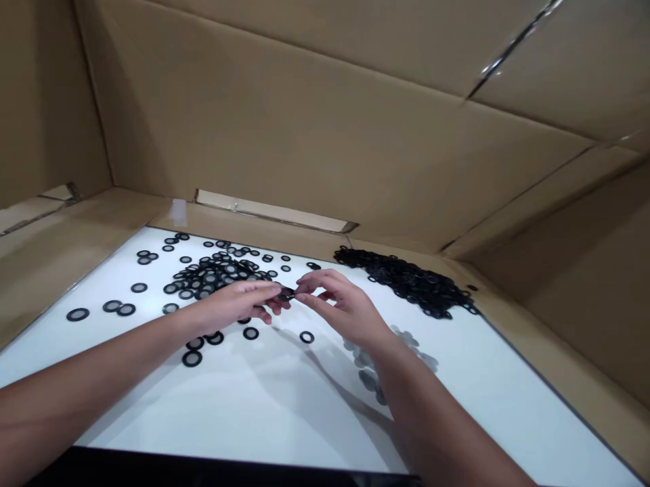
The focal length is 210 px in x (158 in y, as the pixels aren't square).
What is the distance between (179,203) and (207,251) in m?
0.23

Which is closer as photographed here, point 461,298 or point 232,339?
point 232,339

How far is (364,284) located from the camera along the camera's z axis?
0.56 m

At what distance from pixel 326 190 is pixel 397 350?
509 millimetres

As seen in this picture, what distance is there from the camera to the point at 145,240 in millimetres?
367

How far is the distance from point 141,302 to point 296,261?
335 mm

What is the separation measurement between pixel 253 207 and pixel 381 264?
0.44 metres

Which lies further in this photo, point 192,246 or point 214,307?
point 192,246

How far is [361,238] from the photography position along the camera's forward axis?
0.74 metres

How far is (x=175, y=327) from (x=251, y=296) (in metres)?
0.09

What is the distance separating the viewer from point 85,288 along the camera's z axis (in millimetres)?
238

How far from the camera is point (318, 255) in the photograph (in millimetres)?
575

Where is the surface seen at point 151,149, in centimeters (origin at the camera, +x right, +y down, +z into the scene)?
(-42.8, -32.2, 45.1)

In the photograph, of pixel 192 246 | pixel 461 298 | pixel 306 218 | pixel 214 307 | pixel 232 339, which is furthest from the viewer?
pixel 306 218

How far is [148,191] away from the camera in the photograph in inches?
19.78

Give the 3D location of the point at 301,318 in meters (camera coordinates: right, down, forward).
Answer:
(-0.040, 0.175, 0.372)

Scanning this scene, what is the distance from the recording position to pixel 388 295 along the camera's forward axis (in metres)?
0.55

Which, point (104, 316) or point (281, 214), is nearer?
point (104, 316)

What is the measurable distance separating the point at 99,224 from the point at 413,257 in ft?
2.83

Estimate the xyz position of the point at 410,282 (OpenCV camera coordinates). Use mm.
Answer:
(196, 126, 588)

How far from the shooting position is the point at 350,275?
565 millimetres

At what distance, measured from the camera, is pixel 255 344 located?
0.966 ft

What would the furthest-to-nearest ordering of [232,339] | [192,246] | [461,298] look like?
[461,298], [192,246], [232,339]
